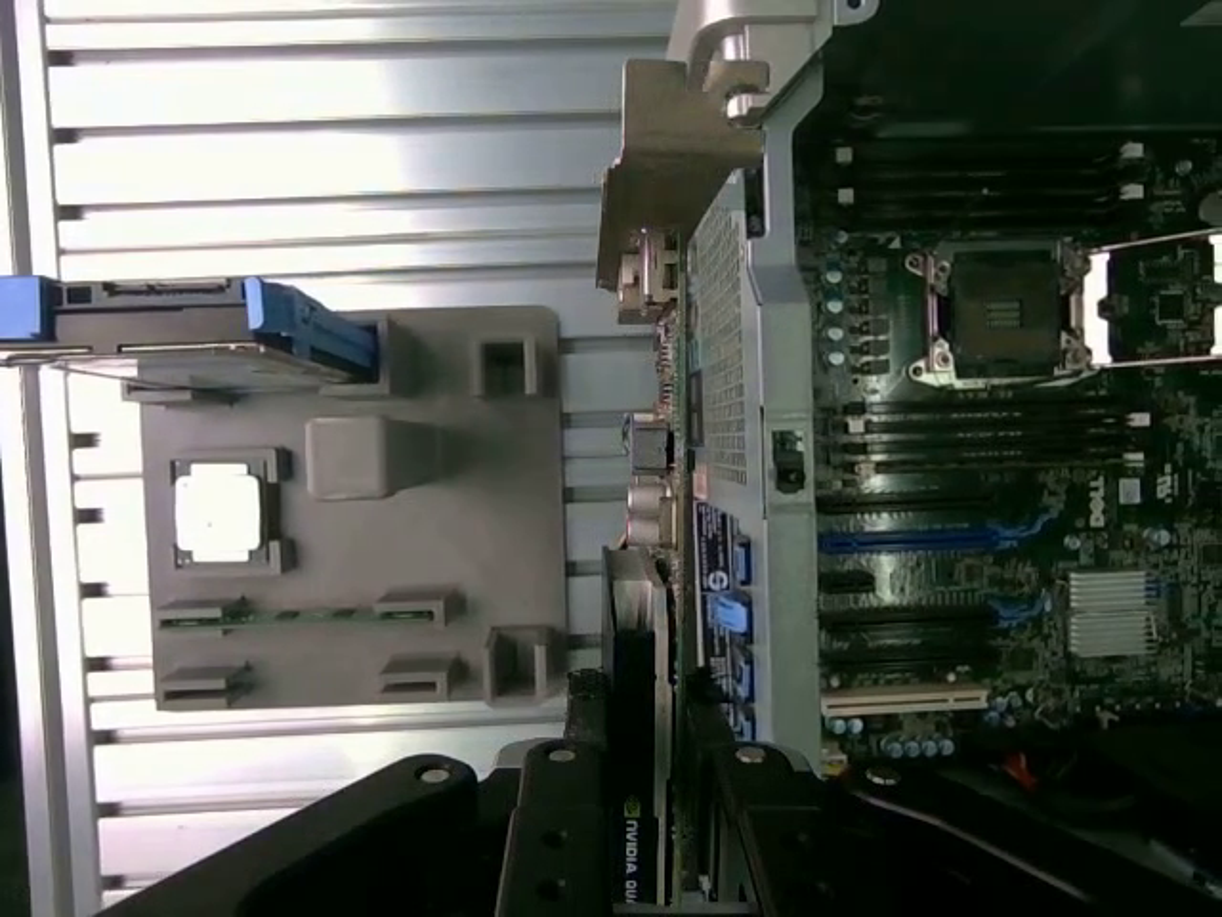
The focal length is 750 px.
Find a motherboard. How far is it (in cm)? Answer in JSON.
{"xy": [1016, 297], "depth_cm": 38.7}
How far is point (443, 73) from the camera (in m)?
0.397
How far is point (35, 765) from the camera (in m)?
0.401
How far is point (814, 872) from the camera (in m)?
0.078
